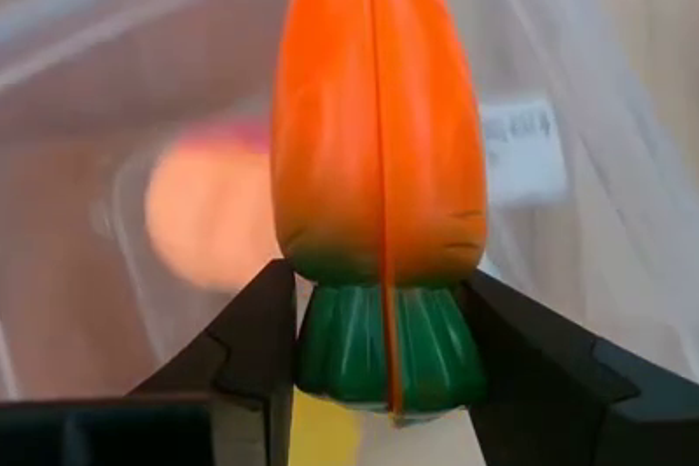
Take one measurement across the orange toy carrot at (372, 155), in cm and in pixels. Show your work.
Physical size ≈ 3.2 cm
Opposite edges: (273, 155), (481, 155)
Size in pixels = 481 − 273 = 208 px
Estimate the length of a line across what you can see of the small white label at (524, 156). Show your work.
Physical size ≈ 3.4 cm
Opposite edges: (520, 102), (529, 201)
Size in pixels = √((529 − 520)² + (201 − 102)²) = 99 px
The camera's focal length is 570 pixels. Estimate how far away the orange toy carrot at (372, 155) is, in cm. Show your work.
Depth = focal length × physical size ÷ size in pixels = 570 × 3.2 ÷ 208 = 8.8 cm
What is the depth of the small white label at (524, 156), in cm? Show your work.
Depth = focal length × physical size ÷ size in pixels = 570 × 3.4 ÷ 99 = 19.6 cm
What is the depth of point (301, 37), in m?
0.092
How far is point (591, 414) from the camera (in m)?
0.063
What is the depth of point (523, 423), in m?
0.078
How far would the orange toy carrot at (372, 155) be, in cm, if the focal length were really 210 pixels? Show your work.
Depth = focal length × physical size ÷ size in pixels = 210 × 3.2 ÷ 208 = 3.2 cm
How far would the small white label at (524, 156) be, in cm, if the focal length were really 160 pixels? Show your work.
Depth = focal length × physical size ÷ size in pixels = 160 × 3.4 ÷ 99 = 5.5 cm
